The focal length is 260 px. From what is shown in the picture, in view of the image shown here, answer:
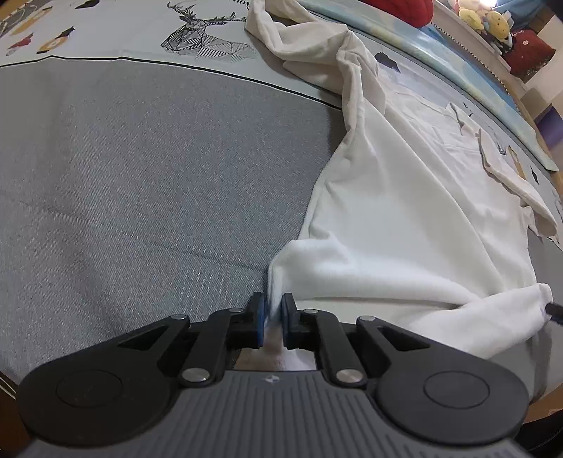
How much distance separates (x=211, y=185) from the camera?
7.14 inches

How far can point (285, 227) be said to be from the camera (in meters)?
0.184

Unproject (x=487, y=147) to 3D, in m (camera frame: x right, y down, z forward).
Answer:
(0.400, -0.164, 0.347)

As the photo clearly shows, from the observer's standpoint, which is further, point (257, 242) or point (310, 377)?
point (257, 242)

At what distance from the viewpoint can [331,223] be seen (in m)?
0.188

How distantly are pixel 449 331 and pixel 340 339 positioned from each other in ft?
0.497

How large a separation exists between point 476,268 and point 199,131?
29.0 cm

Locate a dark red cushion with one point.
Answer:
(530, 58)

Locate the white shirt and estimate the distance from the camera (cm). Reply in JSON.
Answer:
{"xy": [415, 211], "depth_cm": 20.9}

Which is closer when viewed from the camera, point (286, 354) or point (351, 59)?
point (286, 354)

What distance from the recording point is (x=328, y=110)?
246 millimetres

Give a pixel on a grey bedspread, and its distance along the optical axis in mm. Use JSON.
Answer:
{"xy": [147, 183], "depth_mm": 169}

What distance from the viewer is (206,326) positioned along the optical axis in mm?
88

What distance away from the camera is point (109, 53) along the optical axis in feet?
0.688

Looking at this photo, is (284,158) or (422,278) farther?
(284,158)

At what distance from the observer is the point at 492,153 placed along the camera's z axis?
342 mm

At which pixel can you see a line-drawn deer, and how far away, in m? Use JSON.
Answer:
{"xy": [208, 42], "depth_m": 0.250}

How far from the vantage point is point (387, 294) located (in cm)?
16.6

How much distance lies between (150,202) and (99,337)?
95mm

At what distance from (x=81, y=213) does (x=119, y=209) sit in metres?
0.030

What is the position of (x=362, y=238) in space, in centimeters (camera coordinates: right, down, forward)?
(6.5, 0.3, 18.5)
